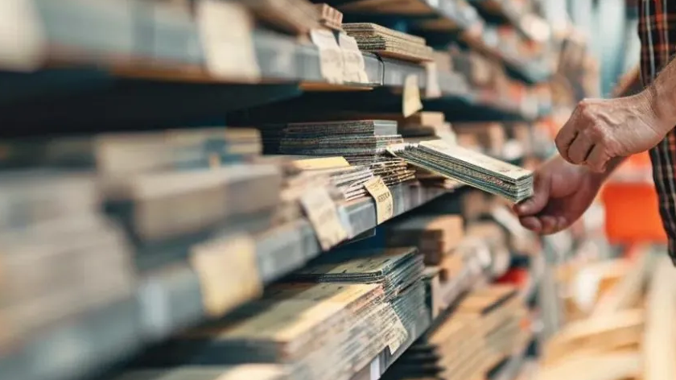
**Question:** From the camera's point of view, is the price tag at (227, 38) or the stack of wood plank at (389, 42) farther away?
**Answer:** stack of wood plank

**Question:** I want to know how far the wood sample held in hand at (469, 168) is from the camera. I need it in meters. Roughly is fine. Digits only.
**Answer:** 1.71

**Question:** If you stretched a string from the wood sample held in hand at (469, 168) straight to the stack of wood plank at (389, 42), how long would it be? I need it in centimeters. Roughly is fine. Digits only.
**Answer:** 24

